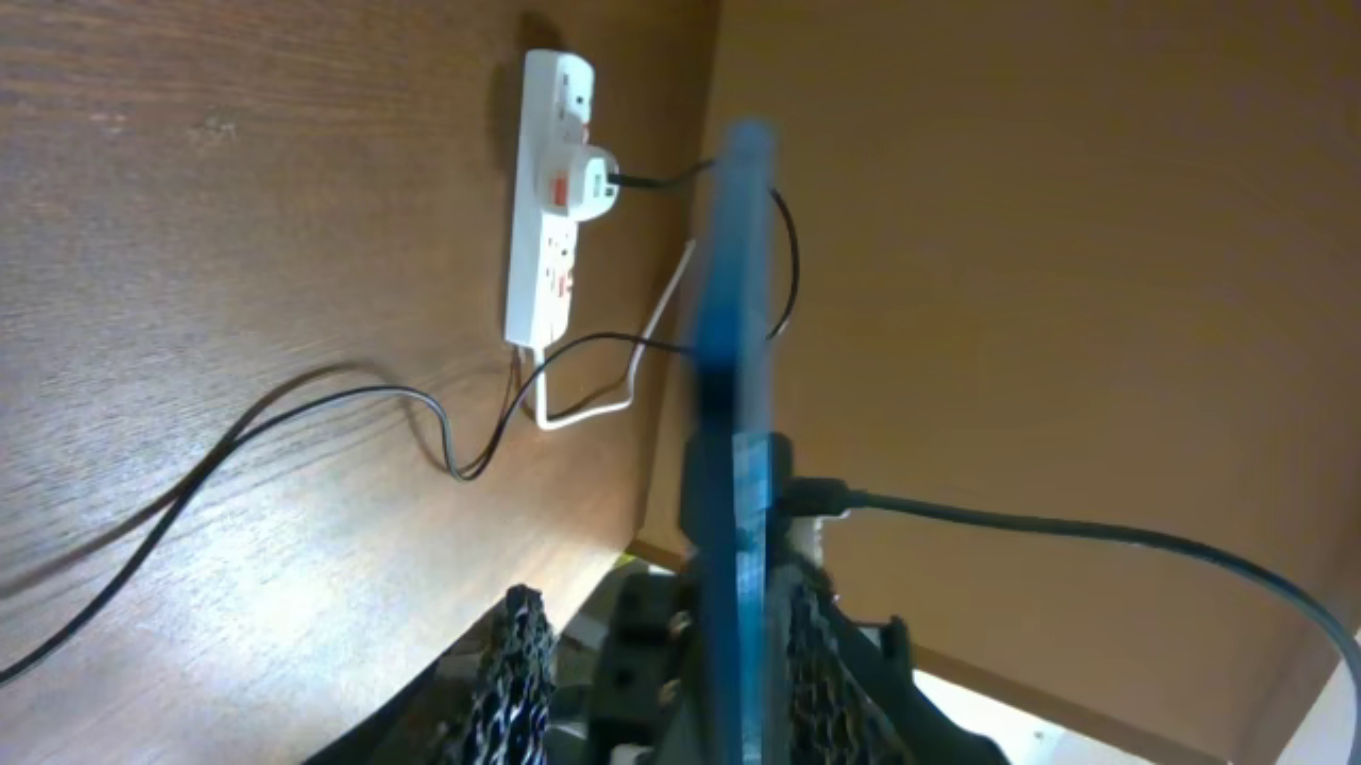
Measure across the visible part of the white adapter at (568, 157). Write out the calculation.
Actual size ≈ 20.3 cm
Endpoints: (554, 340), (576, 56)
Apparent size = √((576 − 554)² + (340 − 56)²) = 285 px
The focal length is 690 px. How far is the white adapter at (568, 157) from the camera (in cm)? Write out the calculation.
Distance from the camera = focal length × actual size ÷ apparent size = 690 × 20.3 ÷ 285 = 49.1 cm
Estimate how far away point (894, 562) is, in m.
0.860
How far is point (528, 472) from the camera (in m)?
0.609
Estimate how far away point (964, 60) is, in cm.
71.3
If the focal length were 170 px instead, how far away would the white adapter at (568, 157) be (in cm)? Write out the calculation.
Distance from the camera = focal length × actual size ÷ apparent size = 170 × 20.3 ÷ 285 = 12.1 cm
